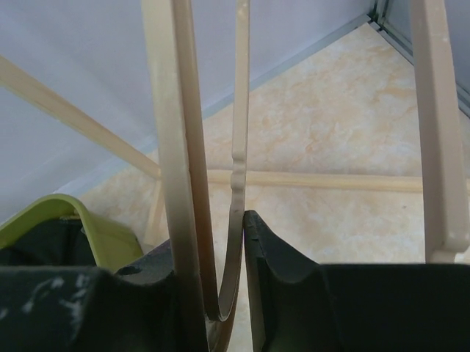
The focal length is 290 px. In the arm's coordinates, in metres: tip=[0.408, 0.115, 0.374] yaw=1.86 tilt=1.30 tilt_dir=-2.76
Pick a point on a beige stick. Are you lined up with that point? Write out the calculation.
Beige stick: at (18, 82)
Where the gripper would land if lowered vertically: (300, 275)
Error right in the picture ≈ -0.237 m
Error up in the picture ≈ 0.169 m
Picture right, in the arm's axes = (cos(yaw), sin(yaw)) = (cos(1.86), sin(1.86)) = (-0.285, 0.958)
Picture up, in the arm's axes = (-sin(yaw), cos(yaw)) = (-0.958, -0.285)
Move = error right × picture right + error up × picture up = -0.237 × (-0.285, 0.958) + 0.169 × (-0.958, -0.285) = (-0.094, -0.275) m
Target = tip + move = (0.408, 0.115) + (-0.094, -0.275) = (0.314, -0.160) m
Length of the move = √((-0.094)² + (-0.275)²) = 0.291 m
Lined up (within 0.02 m)? 0.291 ≥ 0.02, so no
